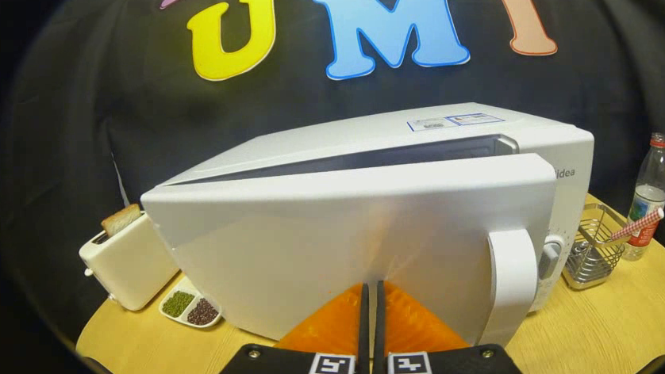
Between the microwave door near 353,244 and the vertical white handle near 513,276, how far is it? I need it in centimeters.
8.2

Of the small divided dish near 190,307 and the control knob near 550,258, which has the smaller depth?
control knob

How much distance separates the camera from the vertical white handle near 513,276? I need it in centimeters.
8.8

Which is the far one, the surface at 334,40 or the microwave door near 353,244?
surface at 334,40

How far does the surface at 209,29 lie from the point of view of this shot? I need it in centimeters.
54.6

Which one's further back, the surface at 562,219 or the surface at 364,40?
surface at 364,40

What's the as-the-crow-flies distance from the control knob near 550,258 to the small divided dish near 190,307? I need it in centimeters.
50.3

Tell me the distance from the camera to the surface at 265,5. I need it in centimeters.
50.5

